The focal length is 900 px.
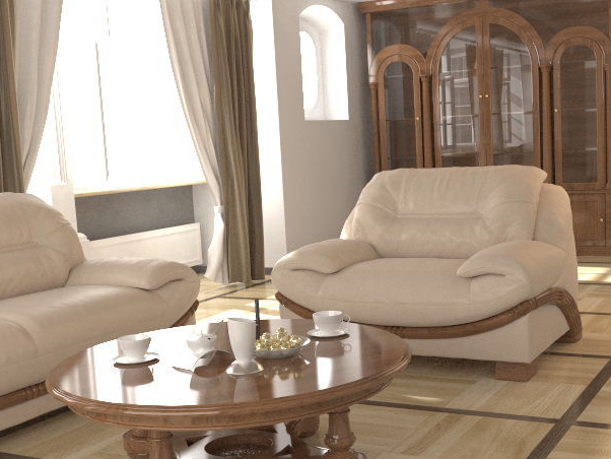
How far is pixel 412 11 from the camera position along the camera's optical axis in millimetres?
8073

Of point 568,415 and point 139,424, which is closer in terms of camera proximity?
point 139,424

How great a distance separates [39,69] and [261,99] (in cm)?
228

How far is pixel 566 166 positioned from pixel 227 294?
3.11m

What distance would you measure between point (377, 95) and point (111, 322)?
5.12 meters

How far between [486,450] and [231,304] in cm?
333

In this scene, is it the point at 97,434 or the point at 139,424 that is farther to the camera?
the point at 97,434

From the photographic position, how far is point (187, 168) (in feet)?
24.9

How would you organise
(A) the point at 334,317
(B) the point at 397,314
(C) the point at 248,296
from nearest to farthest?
(A) the point at 334,317, (B) the point at 397,314, (C) the point at 248,296

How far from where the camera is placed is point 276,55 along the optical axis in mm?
7179

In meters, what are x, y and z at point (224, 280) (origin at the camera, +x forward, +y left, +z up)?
(6.88, 0.61, -0.39)

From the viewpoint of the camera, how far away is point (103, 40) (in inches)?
274

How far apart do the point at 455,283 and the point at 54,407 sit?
1.74 meters

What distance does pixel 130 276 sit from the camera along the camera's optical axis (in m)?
4.11

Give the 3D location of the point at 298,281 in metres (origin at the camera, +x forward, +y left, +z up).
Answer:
(4.29, 0.03, -0.25)

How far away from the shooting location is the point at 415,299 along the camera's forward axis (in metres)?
3.98

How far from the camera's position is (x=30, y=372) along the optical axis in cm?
338

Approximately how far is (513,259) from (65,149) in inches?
131

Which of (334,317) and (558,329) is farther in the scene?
(558,329)

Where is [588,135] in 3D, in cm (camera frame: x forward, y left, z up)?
(741, -235, 78)

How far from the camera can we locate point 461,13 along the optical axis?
784cm

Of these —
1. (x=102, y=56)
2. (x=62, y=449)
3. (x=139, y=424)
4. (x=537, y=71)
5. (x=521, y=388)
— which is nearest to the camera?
(x=139, y=424)

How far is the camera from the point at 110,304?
3.81 metres
